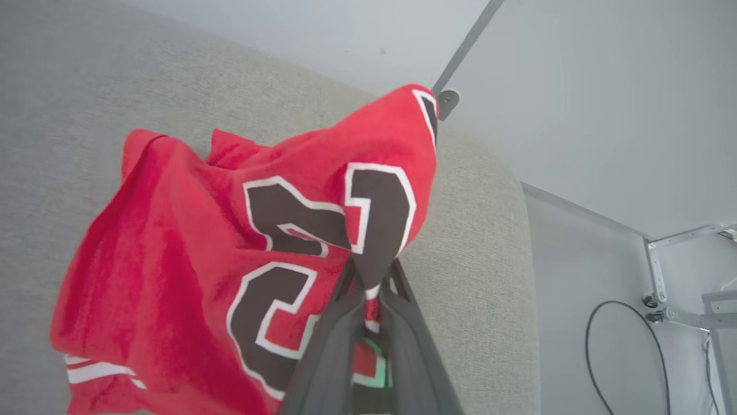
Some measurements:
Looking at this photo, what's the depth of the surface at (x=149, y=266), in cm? 16.4 centimetres.
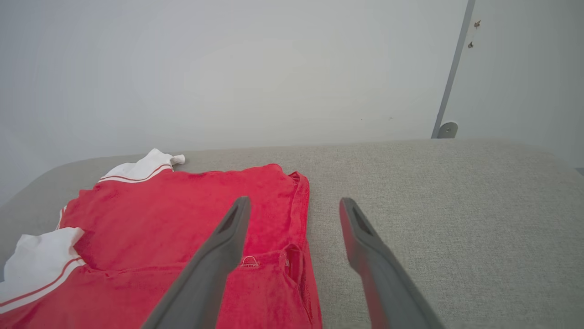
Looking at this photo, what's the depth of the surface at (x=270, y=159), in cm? 39.0 centimetres.
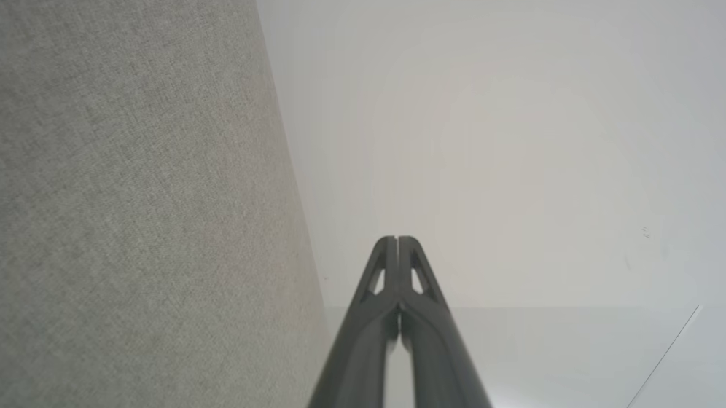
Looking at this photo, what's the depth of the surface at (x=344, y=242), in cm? 73.8 centimetres.
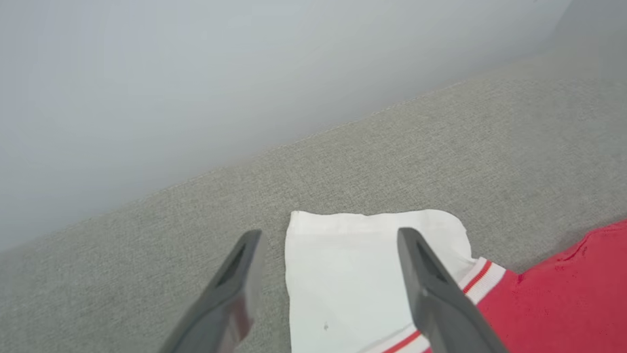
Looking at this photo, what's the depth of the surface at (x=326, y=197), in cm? 27.5 centimetres.
